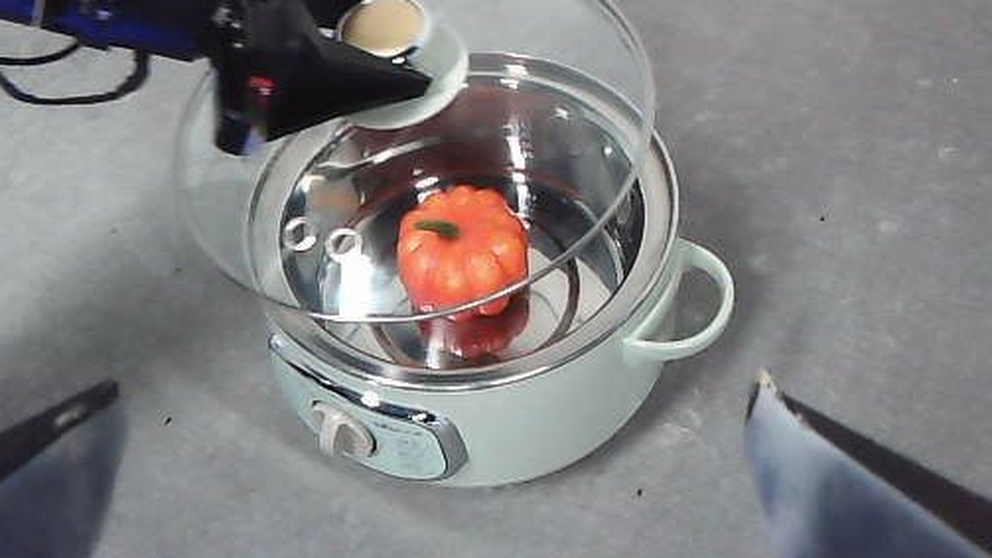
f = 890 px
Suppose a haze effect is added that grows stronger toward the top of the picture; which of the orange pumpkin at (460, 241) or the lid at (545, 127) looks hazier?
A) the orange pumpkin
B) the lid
B)
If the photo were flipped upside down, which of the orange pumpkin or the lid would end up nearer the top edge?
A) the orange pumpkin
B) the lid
A)
